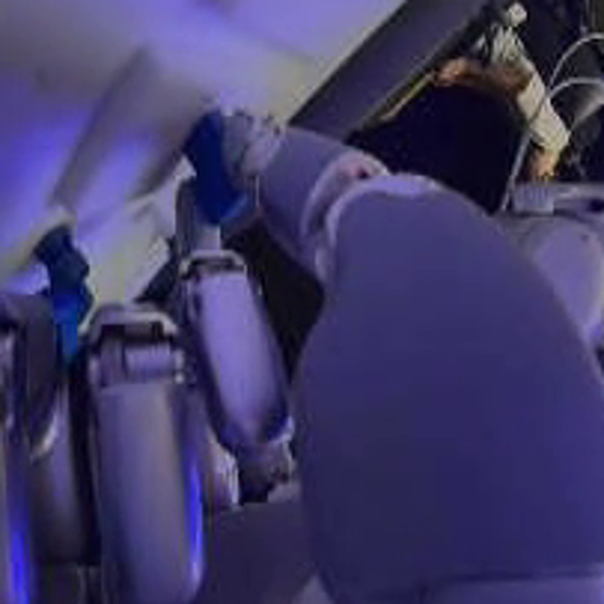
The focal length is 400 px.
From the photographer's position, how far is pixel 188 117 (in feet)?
0.425

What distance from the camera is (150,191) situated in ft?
0.504

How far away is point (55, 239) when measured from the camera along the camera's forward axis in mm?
123

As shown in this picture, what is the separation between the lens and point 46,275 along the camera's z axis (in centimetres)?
13.9

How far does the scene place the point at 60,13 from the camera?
0.057 m

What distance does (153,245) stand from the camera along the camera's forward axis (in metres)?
0.240
